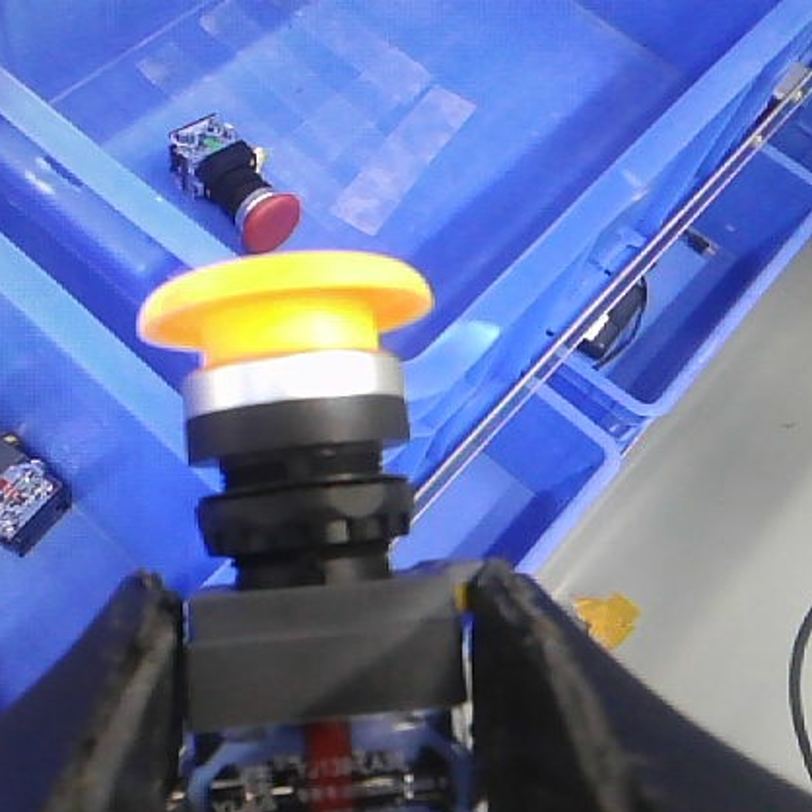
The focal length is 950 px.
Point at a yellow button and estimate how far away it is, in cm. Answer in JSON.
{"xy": [284, 302], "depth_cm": 10.8}
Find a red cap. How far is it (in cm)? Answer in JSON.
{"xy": [270, 222], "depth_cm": 52.2}
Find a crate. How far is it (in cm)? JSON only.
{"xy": [772, 208], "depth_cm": 120.7}
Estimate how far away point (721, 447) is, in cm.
140.4
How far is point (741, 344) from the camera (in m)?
1.495
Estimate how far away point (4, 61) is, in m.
0.506
